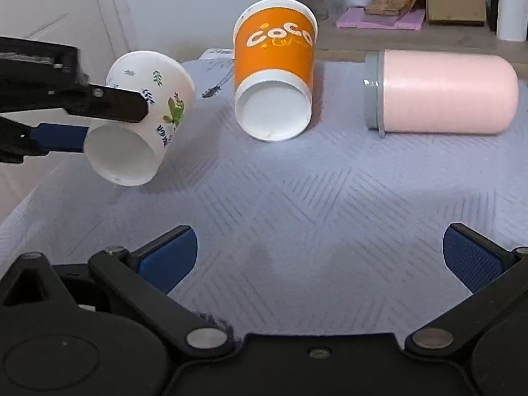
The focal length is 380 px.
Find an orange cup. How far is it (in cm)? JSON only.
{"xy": [275, 74], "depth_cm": 28.0}
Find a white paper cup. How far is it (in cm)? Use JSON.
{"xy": [127, 152], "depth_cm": 21.1}
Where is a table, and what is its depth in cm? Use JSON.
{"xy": [375, 211], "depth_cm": 23.6}
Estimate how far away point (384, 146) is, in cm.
28.9
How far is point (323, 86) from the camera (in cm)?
37.4
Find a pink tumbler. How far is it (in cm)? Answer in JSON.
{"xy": [442, 94], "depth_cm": 26.1}
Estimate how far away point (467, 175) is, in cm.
25.1
